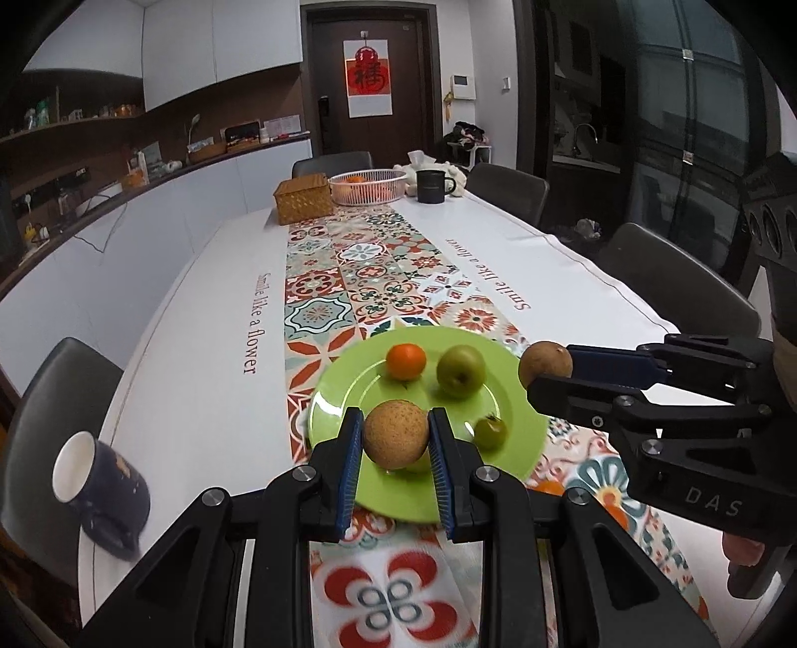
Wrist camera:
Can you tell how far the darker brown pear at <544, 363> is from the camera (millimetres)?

126 mm

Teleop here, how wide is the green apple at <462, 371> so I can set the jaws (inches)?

2 in

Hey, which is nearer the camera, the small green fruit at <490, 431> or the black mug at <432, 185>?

The small green fruit

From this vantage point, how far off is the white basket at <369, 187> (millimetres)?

812 mm

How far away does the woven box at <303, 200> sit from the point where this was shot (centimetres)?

76 cm

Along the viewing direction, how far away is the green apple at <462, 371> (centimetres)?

27 cm

